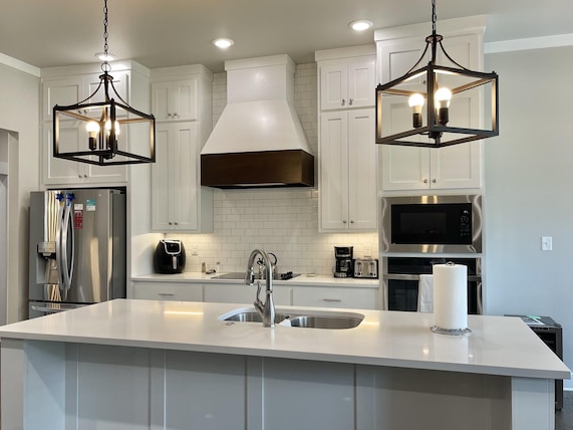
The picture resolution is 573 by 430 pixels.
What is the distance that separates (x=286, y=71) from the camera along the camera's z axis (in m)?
4.40

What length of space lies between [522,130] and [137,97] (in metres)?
3.44

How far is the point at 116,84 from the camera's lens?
4.55m

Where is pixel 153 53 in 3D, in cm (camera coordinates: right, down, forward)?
(-119, -144, 432)

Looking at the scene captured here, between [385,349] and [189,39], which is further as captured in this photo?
[189,39]

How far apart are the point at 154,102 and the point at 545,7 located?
3423 mm

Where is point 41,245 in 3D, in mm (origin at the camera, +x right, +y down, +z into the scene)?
(-2250, 282, 4423)

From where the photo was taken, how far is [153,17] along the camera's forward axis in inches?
142

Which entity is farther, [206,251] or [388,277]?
[206,251]

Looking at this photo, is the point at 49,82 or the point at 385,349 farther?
the point at 49,82

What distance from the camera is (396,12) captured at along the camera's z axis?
3543mm

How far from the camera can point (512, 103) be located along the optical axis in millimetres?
4051

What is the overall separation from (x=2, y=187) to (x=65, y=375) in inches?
154

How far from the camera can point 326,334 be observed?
2.06 meters

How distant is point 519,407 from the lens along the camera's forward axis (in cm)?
162

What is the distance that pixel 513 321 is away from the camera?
2.31m

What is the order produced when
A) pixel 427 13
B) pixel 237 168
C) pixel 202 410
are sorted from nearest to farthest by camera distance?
pixel 202 410 → pixel 427 13 → pixel 237 168

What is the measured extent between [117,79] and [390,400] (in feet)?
12.6

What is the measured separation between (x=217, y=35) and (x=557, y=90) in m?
2.81

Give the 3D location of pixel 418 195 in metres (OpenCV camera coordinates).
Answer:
(1.03, -0.15, 3.76)

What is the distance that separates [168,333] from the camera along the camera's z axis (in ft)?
6.90

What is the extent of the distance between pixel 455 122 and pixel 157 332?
2.72 meters

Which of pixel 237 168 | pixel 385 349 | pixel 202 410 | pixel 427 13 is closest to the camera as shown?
pixel 385 349
